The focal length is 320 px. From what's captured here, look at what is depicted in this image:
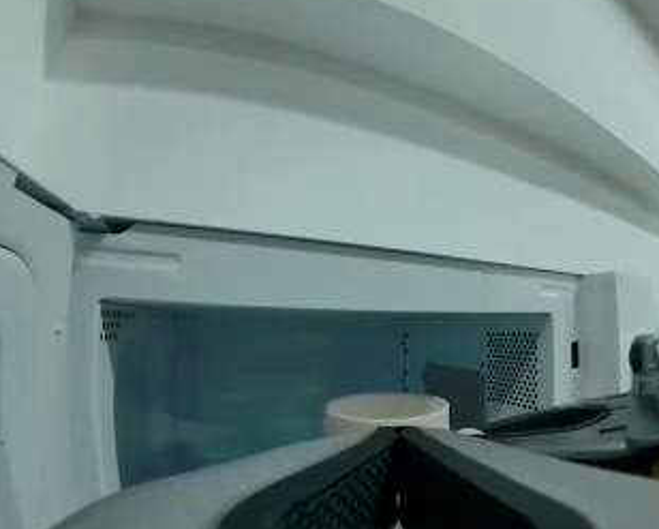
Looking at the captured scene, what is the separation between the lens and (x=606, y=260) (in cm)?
78.4

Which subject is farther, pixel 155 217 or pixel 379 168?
pixel 379 168

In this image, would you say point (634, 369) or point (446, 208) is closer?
point (634, 369)

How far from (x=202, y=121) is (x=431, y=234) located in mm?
443

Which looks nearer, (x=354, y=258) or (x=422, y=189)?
(x=354, y=258)

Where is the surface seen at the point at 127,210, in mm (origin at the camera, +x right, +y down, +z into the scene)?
(-292, -75, 442)

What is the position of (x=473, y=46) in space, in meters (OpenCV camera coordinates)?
(0.251, -0.415, 0.490)

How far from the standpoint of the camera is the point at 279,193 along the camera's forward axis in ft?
1.677

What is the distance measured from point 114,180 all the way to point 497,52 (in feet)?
2.305

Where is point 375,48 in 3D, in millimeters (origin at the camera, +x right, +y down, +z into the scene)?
(72, -415, 545)

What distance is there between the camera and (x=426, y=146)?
615 mm

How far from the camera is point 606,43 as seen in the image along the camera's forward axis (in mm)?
796

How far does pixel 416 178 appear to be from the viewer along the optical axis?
0.594 metres

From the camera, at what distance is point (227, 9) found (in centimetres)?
47.5

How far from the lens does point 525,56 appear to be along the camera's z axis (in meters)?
0.542

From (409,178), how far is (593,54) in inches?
34.31

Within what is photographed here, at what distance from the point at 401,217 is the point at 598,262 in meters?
0.713

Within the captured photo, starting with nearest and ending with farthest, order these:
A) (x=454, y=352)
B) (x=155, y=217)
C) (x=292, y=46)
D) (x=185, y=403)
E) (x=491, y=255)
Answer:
(x=454, y=352) → (x=185, y=403) → (x=155, y=217) → (x=292, y=46) → (x=491, y=255)

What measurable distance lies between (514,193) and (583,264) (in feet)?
1.085

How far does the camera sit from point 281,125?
1.737 ft

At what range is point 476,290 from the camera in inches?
7.28

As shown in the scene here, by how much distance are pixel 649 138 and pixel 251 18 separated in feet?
4.353

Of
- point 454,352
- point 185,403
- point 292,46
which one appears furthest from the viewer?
point 292,46
